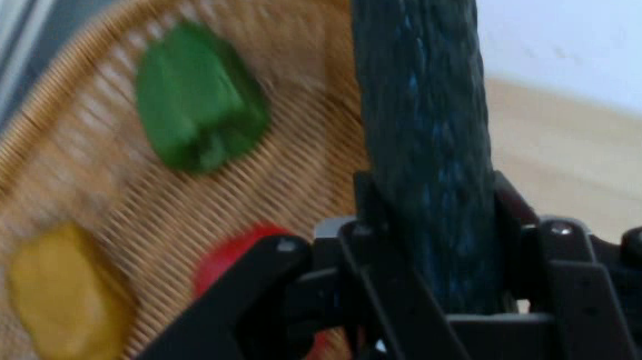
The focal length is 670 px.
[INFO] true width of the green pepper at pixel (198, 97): 73 millimetres
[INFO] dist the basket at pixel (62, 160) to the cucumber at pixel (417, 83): 340 millimetres
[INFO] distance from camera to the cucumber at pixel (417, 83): 144 millimetres
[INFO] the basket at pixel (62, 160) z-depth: 430 millimetres
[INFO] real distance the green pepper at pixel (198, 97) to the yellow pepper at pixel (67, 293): 132 millimetres
